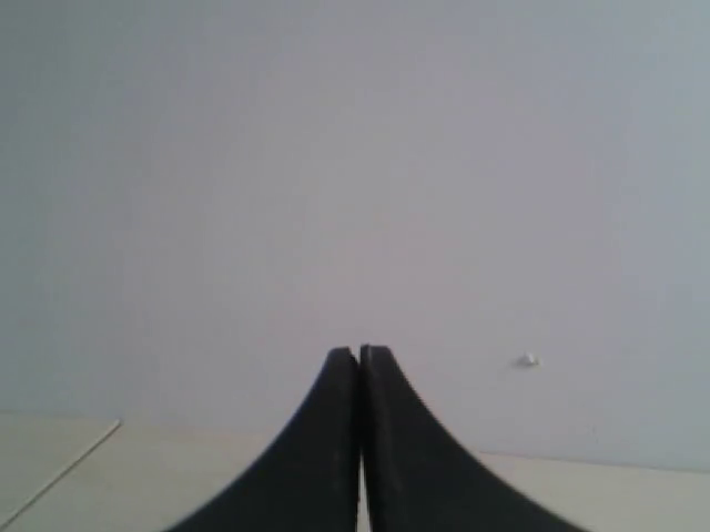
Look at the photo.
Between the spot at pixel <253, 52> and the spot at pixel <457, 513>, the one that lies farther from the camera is the spot at pixel <253, 52>.
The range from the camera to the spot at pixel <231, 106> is 65.1 centimeters.
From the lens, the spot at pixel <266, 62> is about 63.5 centimeters away.
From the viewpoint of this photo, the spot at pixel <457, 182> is 63.6 centimeters away.
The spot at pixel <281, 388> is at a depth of 71.6 centimeters.
